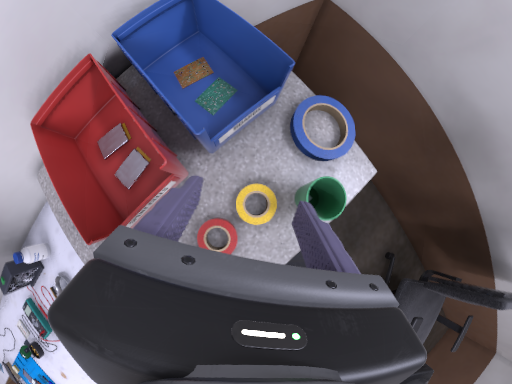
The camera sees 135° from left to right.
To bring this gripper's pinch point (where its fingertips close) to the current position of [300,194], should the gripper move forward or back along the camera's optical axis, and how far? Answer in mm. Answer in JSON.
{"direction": "forward", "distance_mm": 120}

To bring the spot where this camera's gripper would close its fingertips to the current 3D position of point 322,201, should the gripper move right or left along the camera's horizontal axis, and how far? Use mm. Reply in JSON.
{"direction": "right", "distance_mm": 112}

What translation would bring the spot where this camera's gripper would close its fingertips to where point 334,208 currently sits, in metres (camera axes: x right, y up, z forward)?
(0.116, -0.015, 0.105)

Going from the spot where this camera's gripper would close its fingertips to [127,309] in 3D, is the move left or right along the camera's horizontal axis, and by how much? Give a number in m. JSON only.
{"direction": "left", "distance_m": 0.024}

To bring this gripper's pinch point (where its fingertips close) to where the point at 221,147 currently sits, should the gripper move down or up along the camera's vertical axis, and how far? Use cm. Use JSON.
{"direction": "up", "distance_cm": 8.0}

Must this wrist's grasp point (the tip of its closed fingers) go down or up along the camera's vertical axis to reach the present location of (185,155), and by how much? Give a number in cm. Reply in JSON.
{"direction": "up", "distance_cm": 6.8}

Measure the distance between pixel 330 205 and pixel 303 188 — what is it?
4.9 centimetres

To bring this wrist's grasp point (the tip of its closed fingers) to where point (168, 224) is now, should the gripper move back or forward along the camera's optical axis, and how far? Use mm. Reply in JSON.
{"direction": "back", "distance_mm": 86}

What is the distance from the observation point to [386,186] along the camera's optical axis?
1149 millimetres

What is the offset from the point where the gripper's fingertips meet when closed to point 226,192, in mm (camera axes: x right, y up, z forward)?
(-41, 7, 157)

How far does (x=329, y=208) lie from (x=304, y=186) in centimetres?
4.9

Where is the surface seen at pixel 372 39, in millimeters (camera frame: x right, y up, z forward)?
(407, 533, 551)

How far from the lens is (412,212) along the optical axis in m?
1.059

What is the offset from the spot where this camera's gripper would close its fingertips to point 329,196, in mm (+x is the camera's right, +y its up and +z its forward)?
(116, 1, 129)

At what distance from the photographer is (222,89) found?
1.119ft

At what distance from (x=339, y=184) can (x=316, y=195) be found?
8.2 cm

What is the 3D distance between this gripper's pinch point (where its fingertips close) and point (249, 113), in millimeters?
152

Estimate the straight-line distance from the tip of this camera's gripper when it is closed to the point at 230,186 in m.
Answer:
0.163

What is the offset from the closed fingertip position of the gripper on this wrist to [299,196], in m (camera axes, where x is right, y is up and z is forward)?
(0.069, 0.002, 0.125)

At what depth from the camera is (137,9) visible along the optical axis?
0.766 feet
